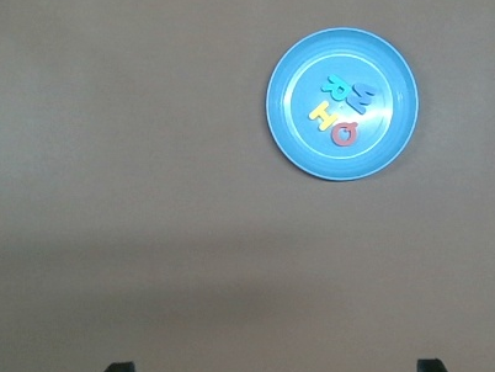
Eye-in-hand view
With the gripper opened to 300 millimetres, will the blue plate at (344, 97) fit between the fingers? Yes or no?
yes

